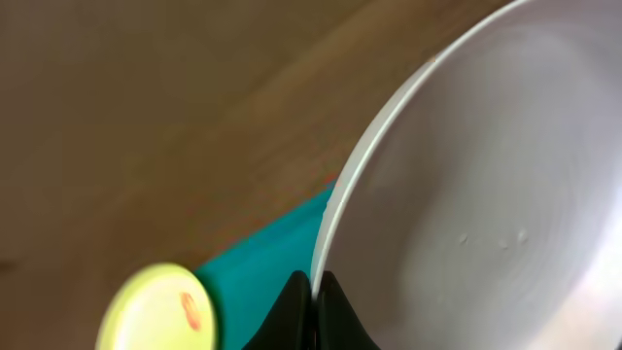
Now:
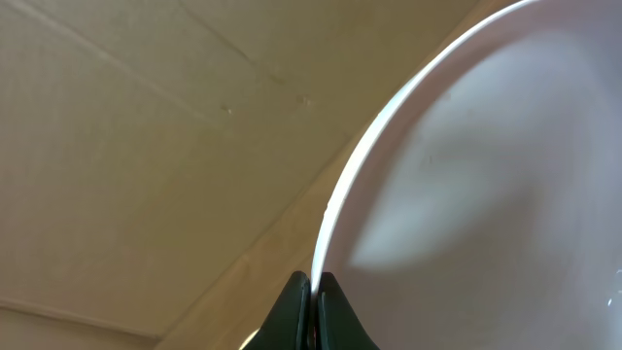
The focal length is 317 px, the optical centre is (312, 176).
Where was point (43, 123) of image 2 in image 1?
out of view
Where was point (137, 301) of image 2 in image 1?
out of view
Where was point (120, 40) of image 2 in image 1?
out of view
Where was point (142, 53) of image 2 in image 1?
out of view
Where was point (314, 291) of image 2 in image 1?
on the gripper
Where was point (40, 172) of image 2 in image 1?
out of view
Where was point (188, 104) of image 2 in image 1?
out of view
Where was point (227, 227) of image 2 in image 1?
[119, 147]
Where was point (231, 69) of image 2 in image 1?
out of view
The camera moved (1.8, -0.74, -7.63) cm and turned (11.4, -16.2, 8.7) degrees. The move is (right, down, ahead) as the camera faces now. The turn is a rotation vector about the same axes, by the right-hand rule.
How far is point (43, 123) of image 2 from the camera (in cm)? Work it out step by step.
In image 1: out of view, so can't triangulate
Estimated depth ≈ 52.1 cm
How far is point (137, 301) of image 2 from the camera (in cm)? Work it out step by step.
In image 1: out of view, so can't triangulate
Estimated depth ≈ 80.5 cm
